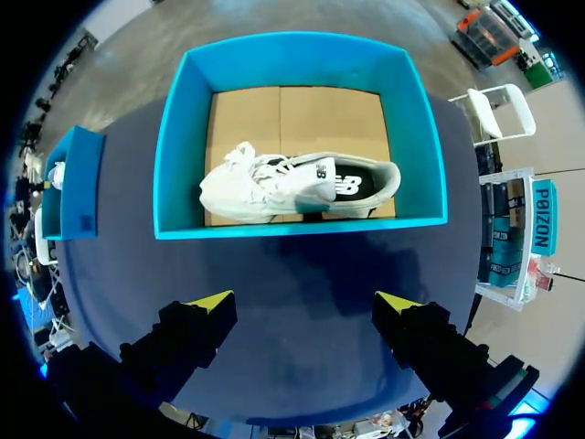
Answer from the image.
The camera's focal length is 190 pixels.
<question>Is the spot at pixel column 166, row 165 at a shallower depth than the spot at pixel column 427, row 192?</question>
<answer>Yes.</answer>
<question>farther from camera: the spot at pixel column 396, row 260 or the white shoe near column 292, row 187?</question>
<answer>The spot at pixel column 396, row 260.</answer>
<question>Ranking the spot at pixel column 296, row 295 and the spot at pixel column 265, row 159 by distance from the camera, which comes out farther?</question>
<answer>The spot at pixel column 296, row 295.</answer>
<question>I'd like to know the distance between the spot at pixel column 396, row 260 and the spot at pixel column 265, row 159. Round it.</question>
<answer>30 cm.</answer>
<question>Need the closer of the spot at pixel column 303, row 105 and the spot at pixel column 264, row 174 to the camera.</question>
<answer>The spot at pixel column 264, row 174.</answer>
